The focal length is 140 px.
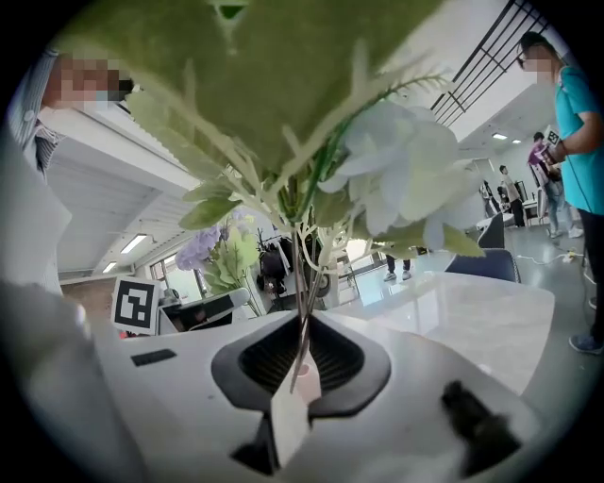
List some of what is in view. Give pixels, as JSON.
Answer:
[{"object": "white tag", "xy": [288, 414]}]

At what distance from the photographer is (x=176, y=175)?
1.54 m

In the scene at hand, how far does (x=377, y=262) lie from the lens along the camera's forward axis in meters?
3.57

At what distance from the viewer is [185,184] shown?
170.3 centimetres

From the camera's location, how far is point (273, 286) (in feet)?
8.83

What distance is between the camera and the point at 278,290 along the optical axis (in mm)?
2789

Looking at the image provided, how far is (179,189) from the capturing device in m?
1.66
